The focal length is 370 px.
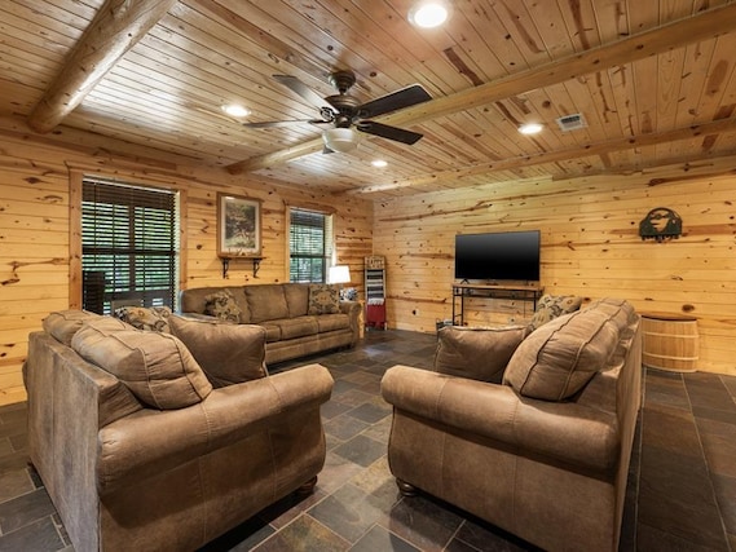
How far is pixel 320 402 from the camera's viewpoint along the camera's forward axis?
6.01 ft

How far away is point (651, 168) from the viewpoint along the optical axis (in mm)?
4398

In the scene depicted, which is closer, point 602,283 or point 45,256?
point 45,256

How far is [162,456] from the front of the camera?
128 cm

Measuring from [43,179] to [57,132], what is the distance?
0.46 metres

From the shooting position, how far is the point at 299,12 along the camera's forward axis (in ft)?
6.08

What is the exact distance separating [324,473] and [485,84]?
8.82 ft

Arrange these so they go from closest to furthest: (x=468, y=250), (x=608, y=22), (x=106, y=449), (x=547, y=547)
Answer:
(x=106, y=449)
(x=547, y=547)
(x=608, y=22)
(x=468, y=250)

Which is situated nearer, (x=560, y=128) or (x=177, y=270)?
(x=560, y=128)

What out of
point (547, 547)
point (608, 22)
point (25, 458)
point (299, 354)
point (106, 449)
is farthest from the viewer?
point (299, 354)

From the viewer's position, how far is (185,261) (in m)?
4.44

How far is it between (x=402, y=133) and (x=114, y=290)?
3.43 metres

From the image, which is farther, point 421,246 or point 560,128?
point 421,246

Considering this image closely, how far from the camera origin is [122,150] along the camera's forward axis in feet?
12.7

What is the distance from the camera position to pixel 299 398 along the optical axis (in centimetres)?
172

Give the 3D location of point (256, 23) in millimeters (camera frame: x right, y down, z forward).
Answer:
(-586, -1332, 1944)

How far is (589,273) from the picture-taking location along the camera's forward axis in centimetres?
486

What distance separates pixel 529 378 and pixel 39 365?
91.8 inches

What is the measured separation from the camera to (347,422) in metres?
2.78

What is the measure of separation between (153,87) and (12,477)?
8.47 feet

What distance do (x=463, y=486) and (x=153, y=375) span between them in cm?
137

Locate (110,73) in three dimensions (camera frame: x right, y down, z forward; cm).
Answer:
(-171, -135, 246)

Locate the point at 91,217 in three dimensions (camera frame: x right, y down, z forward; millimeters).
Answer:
(-2812, -591, 3765)
